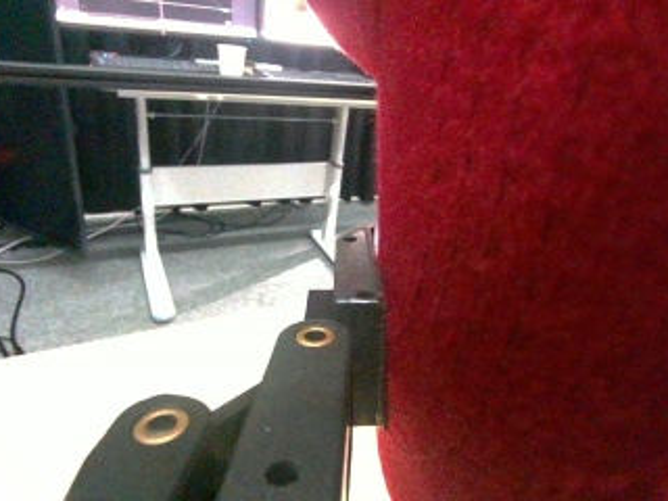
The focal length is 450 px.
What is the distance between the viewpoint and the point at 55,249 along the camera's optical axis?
1.78 m

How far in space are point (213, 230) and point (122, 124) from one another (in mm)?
562

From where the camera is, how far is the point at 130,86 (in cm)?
95.7

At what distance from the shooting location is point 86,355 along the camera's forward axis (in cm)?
46.9

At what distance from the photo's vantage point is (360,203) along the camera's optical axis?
2534 mm

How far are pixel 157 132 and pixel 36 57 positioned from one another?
52.6cm

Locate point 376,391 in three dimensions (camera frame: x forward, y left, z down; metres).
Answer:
(0.086, -0.008, 0.027)

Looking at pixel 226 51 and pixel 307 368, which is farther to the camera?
pixel 226 51

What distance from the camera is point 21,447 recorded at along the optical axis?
0.37 m

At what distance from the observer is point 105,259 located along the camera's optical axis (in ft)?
5.78

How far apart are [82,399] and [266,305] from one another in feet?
3.81

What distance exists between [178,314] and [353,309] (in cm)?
150.8

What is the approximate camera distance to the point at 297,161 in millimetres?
2085

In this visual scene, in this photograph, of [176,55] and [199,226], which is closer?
[176,55]

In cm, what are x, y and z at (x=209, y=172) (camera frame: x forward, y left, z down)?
(167.8, 45.4, -28.7)

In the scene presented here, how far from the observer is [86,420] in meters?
0.40

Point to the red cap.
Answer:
(583,239)

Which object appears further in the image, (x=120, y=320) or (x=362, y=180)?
(x=362, y=180)
